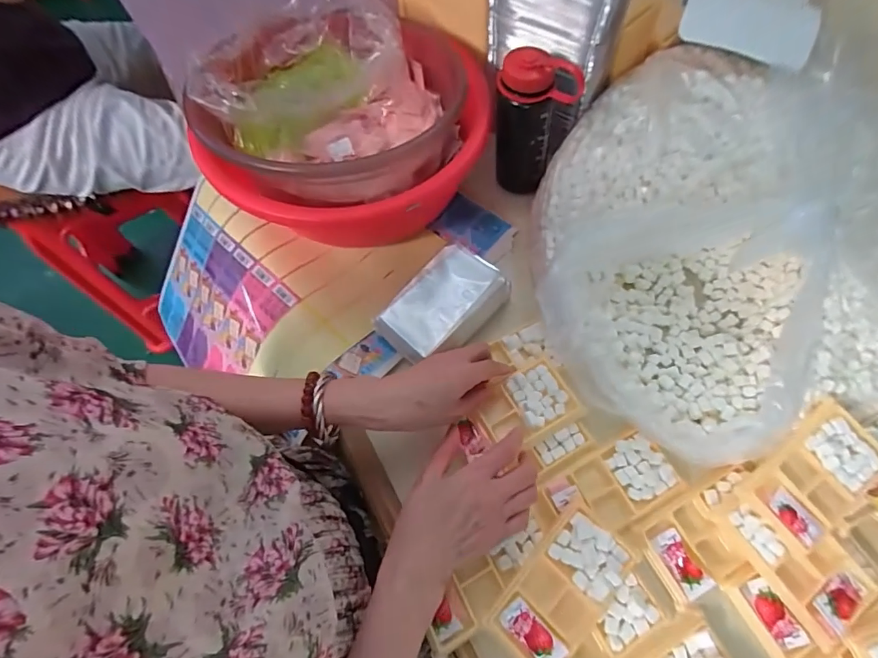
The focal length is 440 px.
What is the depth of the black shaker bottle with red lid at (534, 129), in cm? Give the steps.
Opposite edges: (546, 52), (512, 193)
Physical span ~ 17.9 cm
Span in pixels = sqrt((546 - 512)**2 + (193 - 52)**2) = 145 px
Depth = focal length * physical span / span in pixels = 440 * 17.9 / 145 = 54.3 cm
